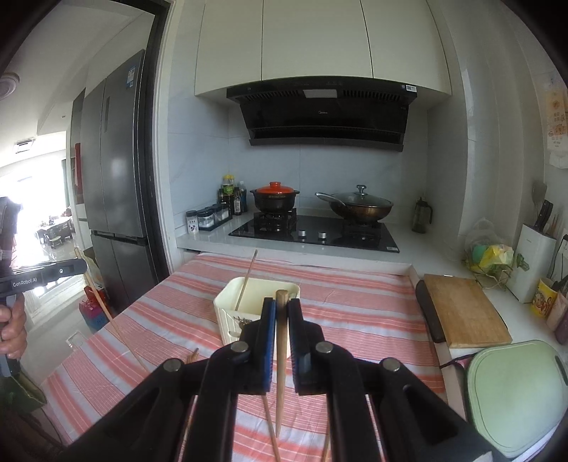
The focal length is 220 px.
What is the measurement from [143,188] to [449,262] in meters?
1.367

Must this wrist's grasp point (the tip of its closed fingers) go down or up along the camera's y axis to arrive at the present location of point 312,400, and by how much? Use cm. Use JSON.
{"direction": "down", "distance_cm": 24.8}

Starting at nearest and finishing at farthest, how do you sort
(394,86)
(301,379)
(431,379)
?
(301,379)
(431,379)
(394,86)

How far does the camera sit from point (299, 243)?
2.945 ft

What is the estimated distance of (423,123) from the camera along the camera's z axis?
932mm

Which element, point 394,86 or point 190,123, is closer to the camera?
point 394,86

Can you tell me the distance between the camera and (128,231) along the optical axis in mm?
1005

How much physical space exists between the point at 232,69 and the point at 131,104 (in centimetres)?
54.2

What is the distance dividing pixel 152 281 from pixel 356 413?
127.2 cm

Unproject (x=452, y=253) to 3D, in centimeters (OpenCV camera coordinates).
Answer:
(73.4, 3.2, 72.0)

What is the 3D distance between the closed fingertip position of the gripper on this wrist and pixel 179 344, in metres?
0.448

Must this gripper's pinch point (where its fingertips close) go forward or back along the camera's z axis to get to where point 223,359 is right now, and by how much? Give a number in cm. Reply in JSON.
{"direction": "back", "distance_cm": 6.5}

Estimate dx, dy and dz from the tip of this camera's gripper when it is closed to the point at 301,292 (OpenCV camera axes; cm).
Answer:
(6.4, 10.9, 54.1)

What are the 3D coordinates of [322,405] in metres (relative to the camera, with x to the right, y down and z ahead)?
(0.077, 0.290, 0.315)

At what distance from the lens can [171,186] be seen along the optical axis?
2.950 ft

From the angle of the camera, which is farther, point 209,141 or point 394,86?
point 209,141

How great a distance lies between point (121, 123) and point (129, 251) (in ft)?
2.400

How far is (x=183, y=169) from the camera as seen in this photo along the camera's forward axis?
95.6 cm

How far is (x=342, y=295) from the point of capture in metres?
0.639

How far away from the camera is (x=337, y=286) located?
0.689 m

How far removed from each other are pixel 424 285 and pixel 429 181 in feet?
2.513

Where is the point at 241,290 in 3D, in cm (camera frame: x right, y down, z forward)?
(-9.0, 10.6, 50.2)

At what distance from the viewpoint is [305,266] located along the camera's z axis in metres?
0.817

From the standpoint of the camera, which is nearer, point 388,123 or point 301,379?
point 301,379

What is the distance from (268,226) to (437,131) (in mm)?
1054

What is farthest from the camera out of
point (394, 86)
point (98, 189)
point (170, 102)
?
point (98, 189)

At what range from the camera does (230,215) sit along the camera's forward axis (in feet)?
4.205
